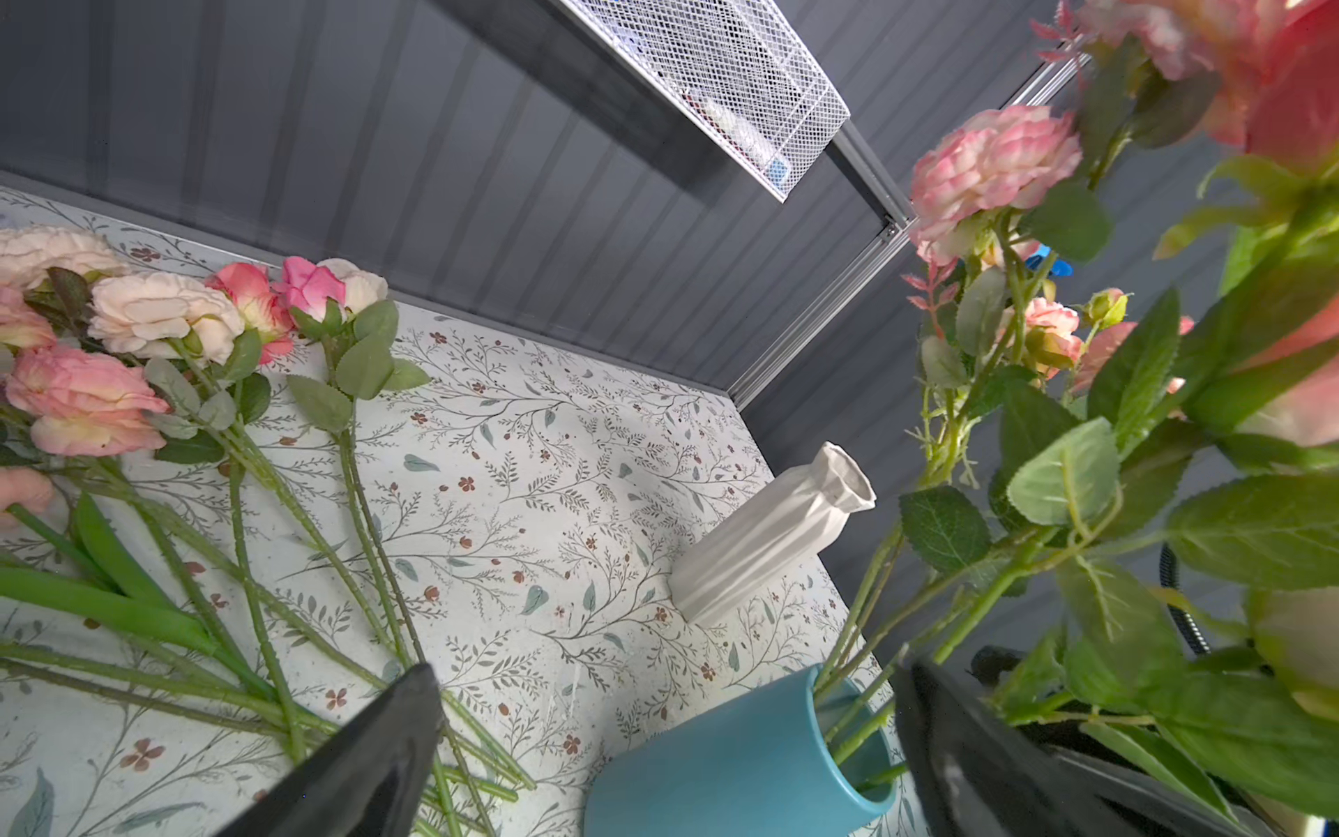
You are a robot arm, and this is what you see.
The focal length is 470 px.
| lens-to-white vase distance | 45.2 cm. |
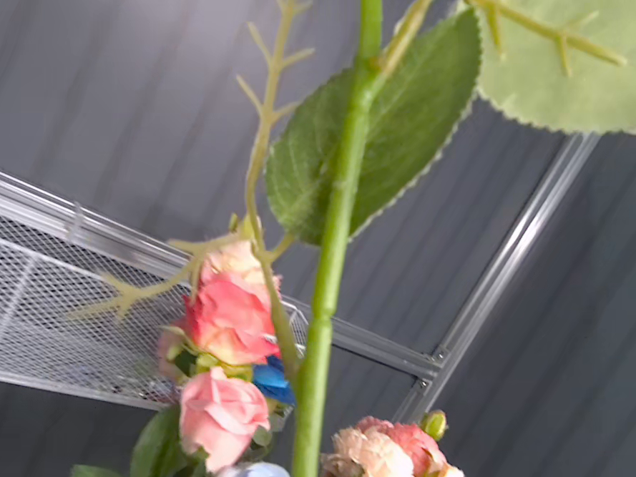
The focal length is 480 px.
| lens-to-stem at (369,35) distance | 9.9 cm. |
